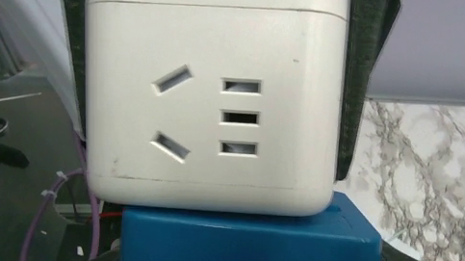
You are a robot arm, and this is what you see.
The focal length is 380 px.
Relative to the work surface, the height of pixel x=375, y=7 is 42.5 centimetres.
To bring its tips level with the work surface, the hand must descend 33.6 centimetres.
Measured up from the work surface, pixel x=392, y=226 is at 0.0 centimetres.
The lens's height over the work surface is 46.7 centimetres.
